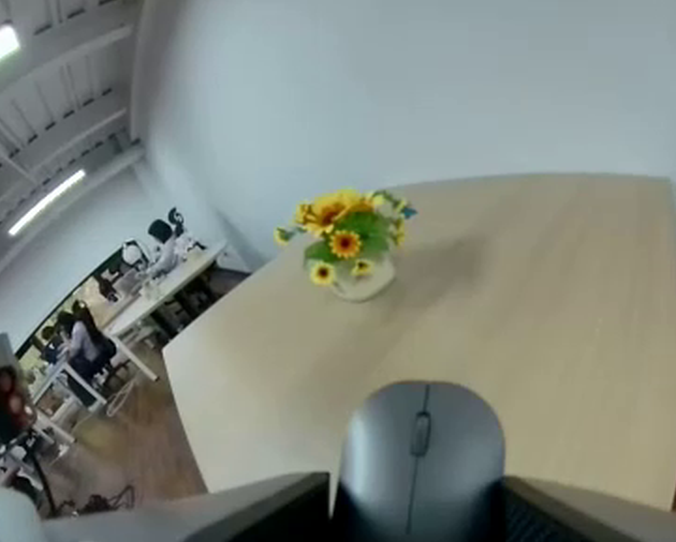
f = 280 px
Q1. For this image, determine the depth of the computer mouse located at column 411, row 520. [inches]
A1. About 2.2 inches

Q2. Is pixel column 354, row 272 set back farther from the camera than pixel column 573, row 361?
A2. Yep

Q3. What's the as-the-crow-flies distance from pixel column 386, row 342 to the computer mouse located at column 411, row 520? [inches]
A3. About 11.9 inches

